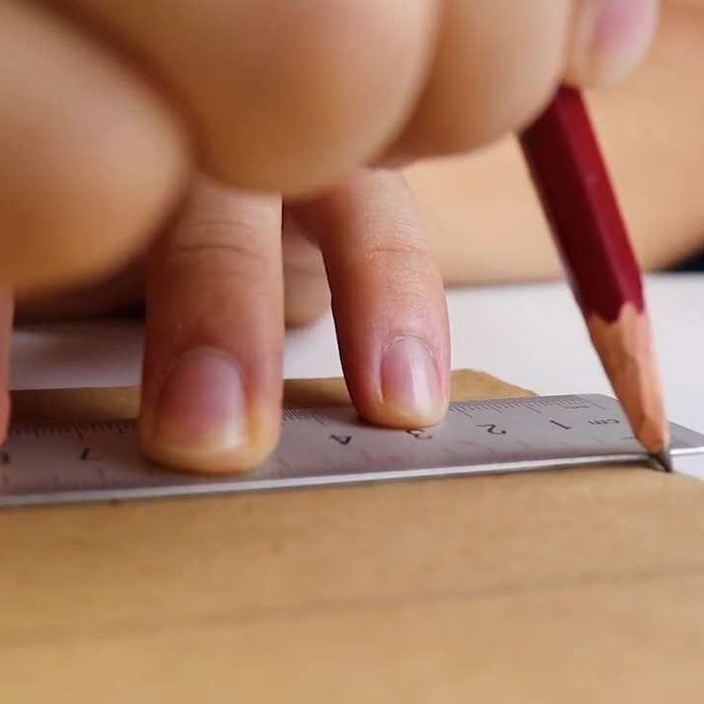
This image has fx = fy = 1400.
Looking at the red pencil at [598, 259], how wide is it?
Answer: 0.008 meters.
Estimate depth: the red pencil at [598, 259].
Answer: 0.159 meters.
